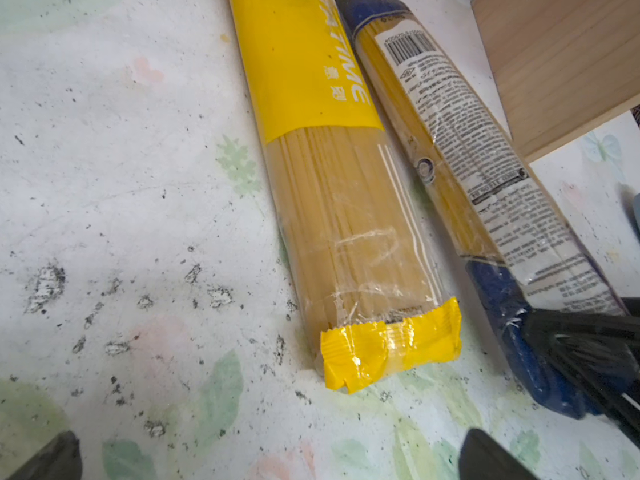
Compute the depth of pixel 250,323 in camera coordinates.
~17.9 cm

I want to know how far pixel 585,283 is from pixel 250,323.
~17.9 cm

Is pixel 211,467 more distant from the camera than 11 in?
no

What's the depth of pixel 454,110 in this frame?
~26.0 cm

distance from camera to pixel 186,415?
~14.9 cm

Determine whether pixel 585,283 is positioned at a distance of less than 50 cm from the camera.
yes

